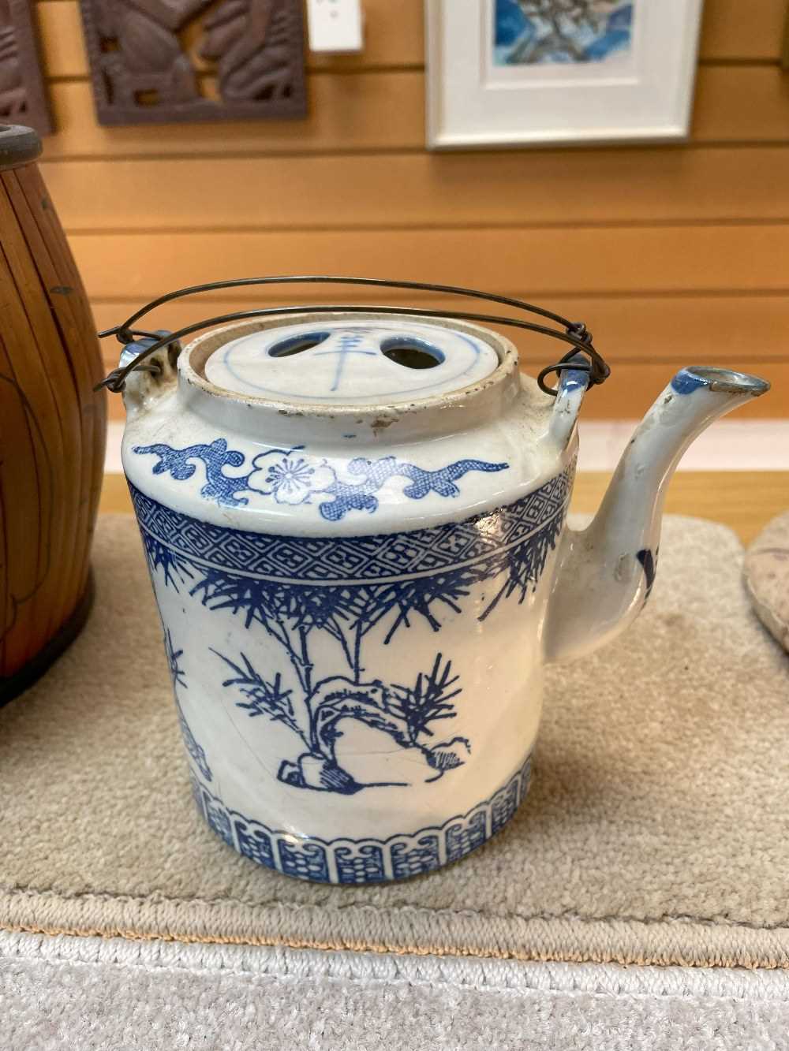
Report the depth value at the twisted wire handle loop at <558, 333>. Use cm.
about 37.7 cm
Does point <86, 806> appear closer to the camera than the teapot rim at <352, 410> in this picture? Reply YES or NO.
NO
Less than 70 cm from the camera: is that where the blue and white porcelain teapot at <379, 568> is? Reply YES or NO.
YES
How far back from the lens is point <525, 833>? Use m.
about 0.425 m
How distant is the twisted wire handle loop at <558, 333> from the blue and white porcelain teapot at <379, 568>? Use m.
about 0.087 m
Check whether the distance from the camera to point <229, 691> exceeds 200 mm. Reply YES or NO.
YES
